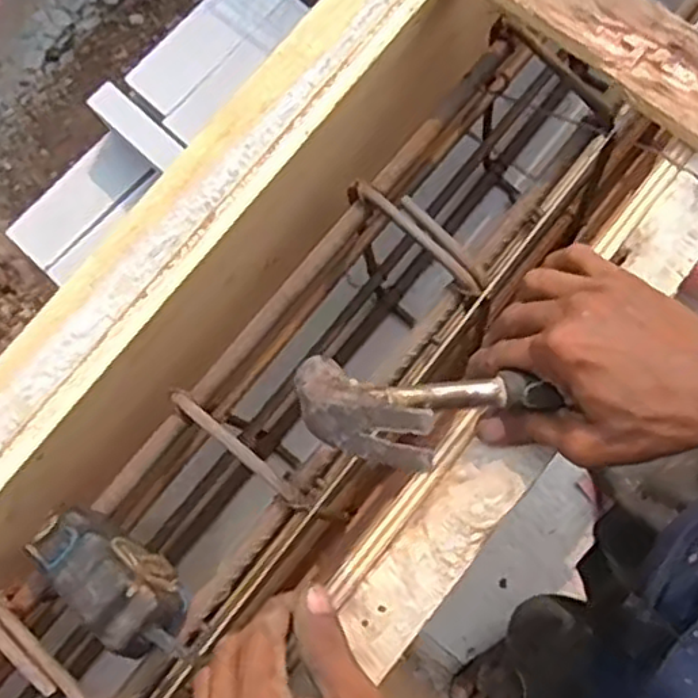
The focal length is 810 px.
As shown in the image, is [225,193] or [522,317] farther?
[225,193]

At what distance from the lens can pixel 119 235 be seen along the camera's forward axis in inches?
17.51

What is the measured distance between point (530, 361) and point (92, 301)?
0.232 m

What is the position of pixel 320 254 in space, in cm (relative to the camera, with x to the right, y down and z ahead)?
(-1.6, -5.8, 49.3)

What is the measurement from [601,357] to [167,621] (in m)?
0.256

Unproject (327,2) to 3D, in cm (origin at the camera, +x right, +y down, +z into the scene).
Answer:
(-1.2, -20.0, 46.9)

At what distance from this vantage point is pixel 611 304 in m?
0.371

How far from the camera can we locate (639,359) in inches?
14.09

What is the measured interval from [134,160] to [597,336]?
240.5cm

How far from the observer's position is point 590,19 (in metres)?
0.438

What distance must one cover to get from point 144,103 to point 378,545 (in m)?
2.381

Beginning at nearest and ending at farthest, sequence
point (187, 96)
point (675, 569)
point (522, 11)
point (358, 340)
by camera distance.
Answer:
point (522, 11)
point (675, 569)
point (358, 340)
point (187, 96)

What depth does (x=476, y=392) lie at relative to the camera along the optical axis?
38.1 cm

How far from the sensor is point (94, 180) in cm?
262.0

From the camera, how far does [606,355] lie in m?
0.359

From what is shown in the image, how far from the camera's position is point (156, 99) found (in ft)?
8.333

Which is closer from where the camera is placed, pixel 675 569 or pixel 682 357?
pixel 682 357

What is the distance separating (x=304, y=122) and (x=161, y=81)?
226.2 cm

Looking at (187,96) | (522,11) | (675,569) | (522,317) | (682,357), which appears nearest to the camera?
(682,357)

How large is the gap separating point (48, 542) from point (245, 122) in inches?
9.88

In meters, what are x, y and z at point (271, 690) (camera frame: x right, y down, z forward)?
(-0.032, 0.143, 0.344)

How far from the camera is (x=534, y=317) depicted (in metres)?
0.394

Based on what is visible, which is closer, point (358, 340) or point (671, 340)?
point (671, 340)
